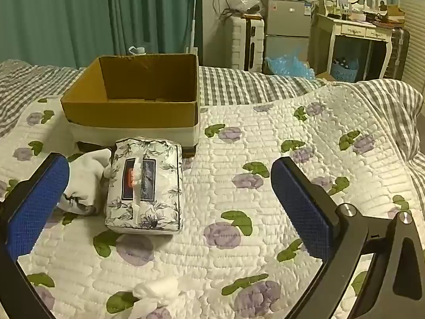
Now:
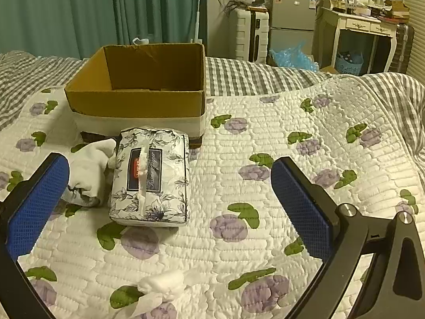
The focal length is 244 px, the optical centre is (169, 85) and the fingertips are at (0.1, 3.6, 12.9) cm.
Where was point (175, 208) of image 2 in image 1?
[168, 216]
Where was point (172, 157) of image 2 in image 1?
[166, 167]
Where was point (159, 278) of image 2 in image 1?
[154, 284]
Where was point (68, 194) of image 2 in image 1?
[65, 203]
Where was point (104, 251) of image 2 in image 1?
[100, 258]
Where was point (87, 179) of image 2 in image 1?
[83, 188]
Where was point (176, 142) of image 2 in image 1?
[169, 153]
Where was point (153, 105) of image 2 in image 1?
[147, 115]
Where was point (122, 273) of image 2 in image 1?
[118, 279]
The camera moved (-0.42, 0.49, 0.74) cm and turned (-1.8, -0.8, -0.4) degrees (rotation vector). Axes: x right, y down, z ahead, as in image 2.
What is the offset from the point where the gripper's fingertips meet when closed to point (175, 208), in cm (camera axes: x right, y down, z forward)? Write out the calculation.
Same point in image 1: (168, 216)
Lens distortion: too large to triangulate
Depth by eye ≈ 22.7 cm
Right of the camera ≈ 0.6 cm
Down from the camera ≈ 12.6 cm
From the fingertips = (right, down, depth) − fingertips = (0.6, 12.6, 22.7) − (0.1, 3.6, 12.9) = (0.5, 9.0, 9.8) cm
Between the fingers? no
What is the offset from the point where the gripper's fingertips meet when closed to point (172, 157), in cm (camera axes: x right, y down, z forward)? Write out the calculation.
Same point in image 1: (166, 167)
Lens distortion: small
Without the rotation = (166, 167) rotated by (1.8, 0.8, 0.4) degrees = (169, 159)
Parallax in x = 169 − 172 = -3 px, too small to triangulate
Depth by eye ≈ 26.4 cm
Right of the camera ≈ 0.3 cm
Down from the camera ≈ 8.0 cm
From the fingertips = (right, down, depth) − fingertips = (0.3, 8.0, 26.4) − (0.1, 3.6, 12.9) = (0.2, 4.4, 13.5) cm
Between the fingers? no
